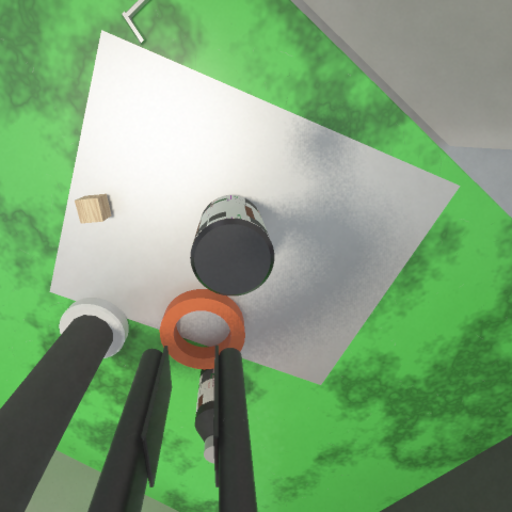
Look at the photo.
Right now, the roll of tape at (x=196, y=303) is 28.2 cm from the gripper tips.
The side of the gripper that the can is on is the right.
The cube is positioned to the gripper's left.
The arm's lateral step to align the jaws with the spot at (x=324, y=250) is 13.8 cm to the right.
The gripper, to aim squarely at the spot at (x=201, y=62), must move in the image up.
